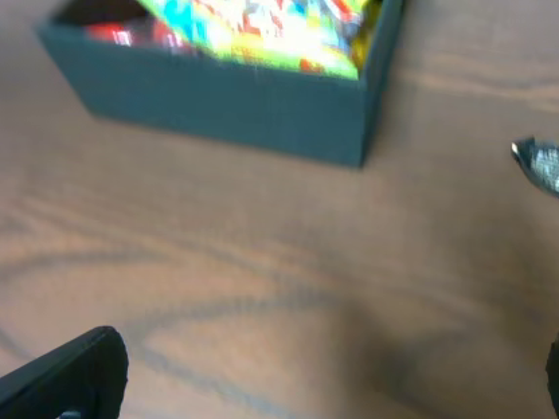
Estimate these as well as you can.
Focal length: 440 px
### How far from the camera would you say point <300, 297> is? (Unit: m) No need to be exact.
0.25

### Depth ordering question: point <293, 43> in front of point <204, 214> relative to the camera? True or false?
True

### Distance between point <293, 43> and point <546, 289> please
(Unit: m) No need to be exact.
0.20

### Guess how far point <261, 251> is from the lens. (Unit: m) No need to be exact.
0.26

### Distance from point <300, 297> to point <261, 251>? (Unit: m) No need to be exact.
0.04

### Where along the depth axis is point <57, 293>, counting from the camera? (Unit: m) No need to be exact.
0.26

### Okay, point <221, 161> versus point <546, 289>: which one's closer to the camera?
point <546, 289>

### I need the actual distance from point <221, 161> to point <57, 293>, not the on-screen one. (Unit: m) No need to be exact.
0.12

